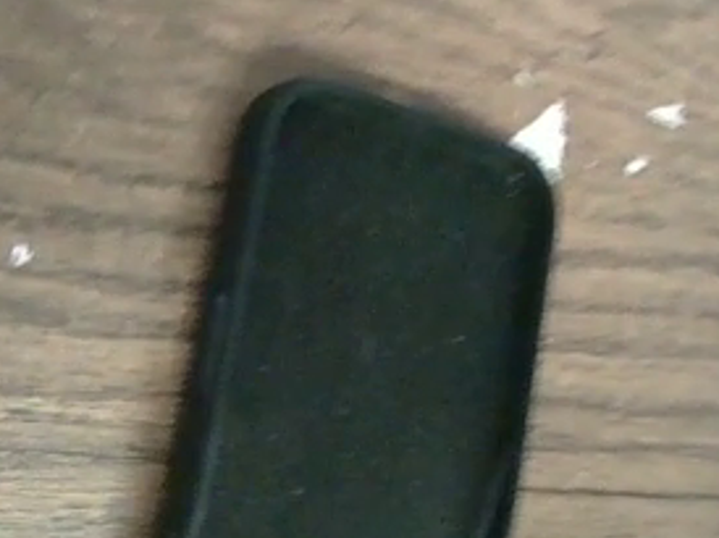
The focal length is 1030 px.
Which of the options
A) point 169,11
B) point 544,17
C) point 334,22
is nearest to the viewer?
point 169,11

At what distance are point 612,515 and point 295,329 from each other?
0.105m

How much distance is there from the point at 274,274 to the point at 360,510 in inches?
2.03

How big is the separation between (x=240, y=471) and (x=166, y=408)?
1.8 centimetres

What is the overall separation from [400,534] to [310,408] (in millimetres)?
35

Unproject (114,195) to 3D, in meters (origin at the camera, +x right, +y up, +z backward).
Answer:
(-0.044, 0.013, -0.180)

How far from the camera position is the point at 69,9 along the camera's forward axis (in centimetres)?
17.4

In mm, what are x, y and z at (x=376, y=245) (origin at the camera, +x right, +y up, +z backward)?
(3, 5, -206)

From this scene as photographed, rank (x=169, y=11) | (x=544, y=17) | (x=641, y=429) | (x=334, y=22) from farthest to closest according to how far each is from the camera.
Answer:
(x=641, y=429), (x=544, y=17), (x=334, y=22), (x=169, y=11)

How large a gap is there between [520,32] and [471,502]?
10.3 cm

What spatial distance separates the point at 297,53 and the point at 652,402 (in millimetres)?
126

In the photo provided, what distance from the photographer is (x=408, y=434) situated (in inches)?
8.36

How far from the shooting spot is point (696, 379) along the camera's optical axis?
0.890 feet

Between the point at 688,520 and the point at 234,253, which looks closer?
the point at 234,253

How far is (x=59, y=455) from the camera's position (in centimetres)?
17.5

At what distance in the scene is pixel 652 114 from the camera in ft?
0.851

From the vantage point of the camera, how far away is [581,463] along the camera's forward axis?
0.816 ft

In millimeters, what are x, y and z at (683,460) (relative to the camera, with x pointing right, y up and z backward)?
(79, -48, -269)

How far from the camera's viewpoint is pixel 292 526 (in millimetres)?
197

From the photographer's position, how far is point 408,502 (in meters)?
0.213

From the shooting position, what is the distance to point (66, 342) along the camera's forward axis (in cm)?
17.5

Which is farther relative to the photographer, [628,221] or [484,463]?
[628,221]

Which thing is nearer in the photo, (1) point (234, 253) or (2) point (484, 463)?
(1) point (234, 253)
